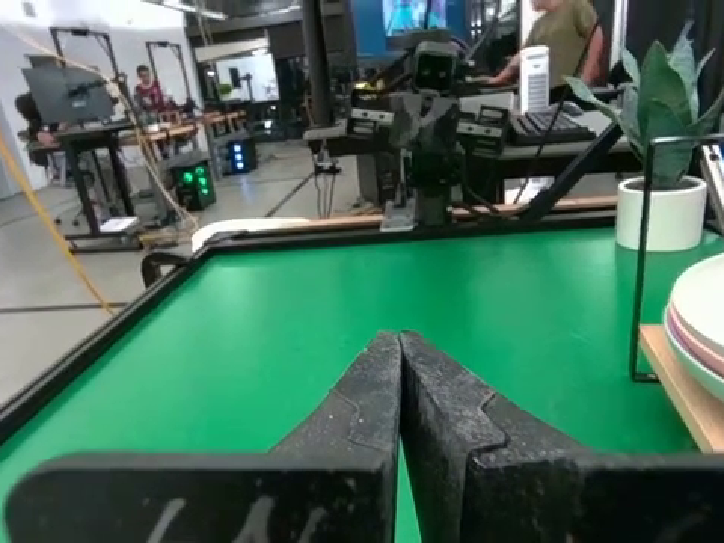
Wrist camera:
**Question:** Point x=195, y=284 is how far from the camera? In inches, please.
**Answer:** 27.2 in

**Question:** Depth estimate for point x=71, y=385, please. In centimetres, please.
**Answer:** 47.1 cm

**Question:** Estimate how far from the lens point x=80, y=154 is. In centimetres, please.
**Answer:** 380.0 cm

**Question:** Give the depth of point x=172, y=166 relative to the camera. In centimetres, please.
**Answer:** 454.6 cm

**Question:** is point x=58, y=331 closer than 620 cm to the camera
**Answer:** Yes

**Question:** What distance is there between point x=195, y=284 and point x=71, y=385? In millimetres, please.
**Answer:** 244 mm

